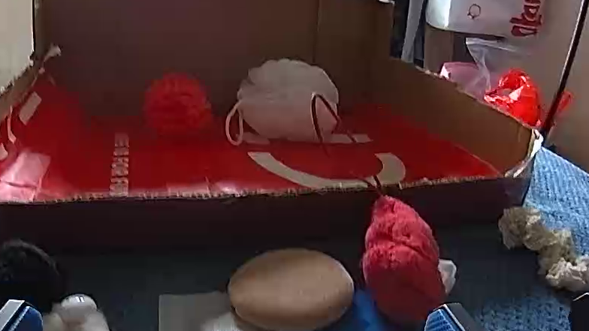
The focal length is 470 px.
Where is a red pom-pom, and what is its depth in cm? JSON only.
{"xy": [176, 104], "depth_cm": 38.4}
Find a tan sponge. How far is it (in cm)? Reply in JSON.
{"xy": [290, 290], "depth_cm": 19.3}
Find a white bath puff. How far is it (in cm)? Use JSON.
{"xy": [285, 98], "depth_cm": 40.1}
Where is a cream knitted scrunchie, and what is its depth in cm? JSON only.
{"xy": [546, 247], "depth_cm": 23.4}
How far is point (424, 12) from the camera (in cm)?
114.7
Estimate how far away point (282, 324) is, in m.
0.181
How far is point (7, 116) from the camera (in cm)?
29.8
